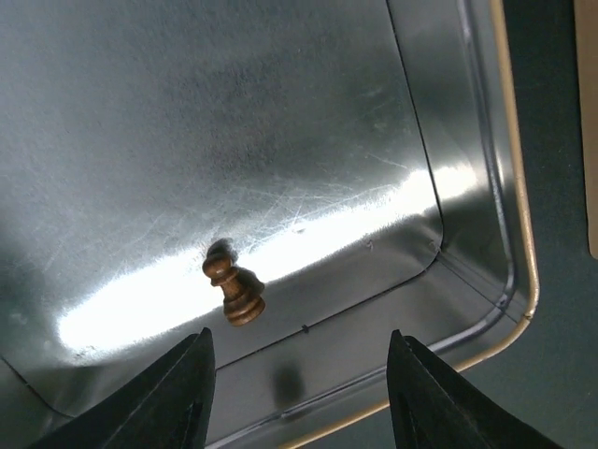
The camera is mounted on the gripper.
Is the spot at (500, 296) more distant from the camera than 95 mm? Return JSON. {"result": true}
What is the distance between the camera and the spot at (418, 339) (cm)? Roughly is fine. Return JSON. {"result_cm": 13}
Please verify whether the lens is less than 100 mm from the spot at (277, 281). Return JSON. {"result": false}
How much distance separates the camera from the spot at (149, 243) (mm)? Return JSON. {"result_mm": 137}
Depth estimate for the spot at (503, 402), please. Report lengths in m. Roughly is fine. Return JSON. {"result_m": 0.21}
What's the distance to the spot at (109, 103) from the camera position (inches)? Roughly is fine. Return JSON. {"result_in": 5}
